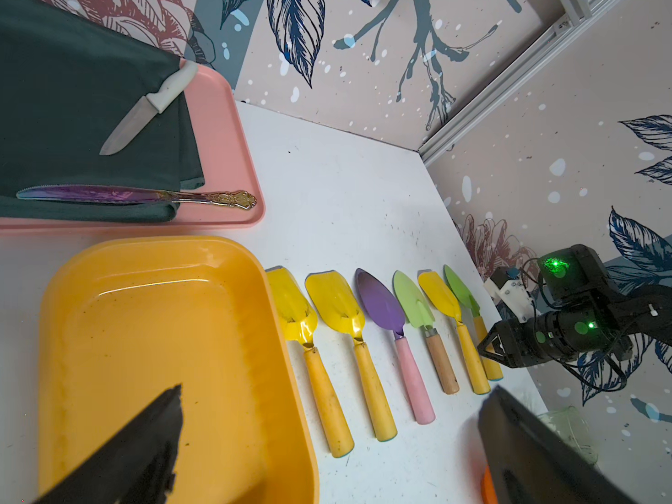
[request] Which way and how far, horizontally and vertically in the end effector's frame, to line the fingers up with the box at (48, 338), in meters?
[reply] Left 0.178 m; down 0.056 m
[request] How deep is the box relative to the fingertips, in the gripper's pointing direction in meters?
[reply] 0.079 m
